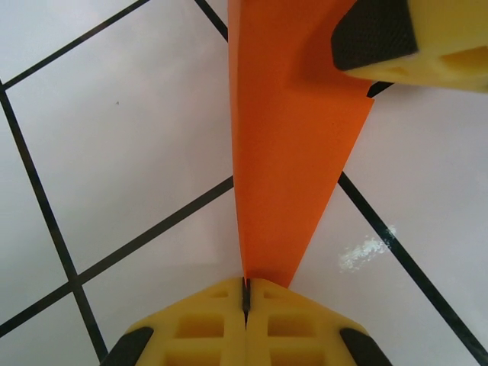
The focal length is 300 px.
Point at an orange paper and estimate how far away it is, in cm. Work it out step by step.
Location: (300, 112)
Edges: (232, 144), (355, 139)
Size in the image = √((355 − 232)² + (144 − 139)²) = 123 px
True size ≈ 4.4 cm
Distance from the camera = focal length × true size ÷ size in the image = 300 × 4.4 ÷ 123 = 10.7 cm
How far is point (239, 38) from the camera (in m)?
0.12
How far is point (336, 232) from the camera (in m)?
0.10
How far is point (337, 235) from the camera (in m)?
0.10
